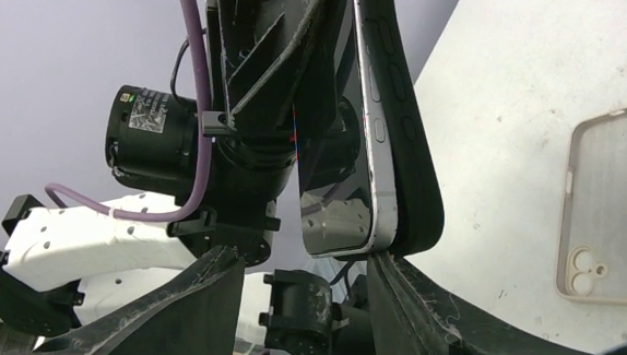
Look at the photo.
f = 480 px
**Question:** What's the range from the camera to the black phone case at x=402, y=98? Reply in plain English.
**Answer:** About 13.2 centimetres from the camera.

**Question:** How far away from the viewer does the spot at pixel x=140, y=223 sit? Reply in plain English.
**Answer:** Its depth is about 37.7 centimetres.

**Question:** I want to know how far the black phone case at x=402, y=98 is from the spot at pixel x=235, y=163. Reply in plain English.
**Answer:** The distance is about 17.6 centimetres.

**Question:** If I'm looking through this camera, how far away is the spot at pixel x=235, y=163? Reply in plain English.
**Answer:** 29.3 centimetres.

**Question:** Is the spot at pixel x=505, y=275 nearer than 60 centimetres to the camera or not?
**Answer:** Yes.

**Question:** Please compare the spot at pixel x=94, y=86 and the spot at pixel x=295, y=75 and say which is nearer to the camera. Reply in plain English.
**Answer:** The nearer one is the spot at pixel x=295, y=75.

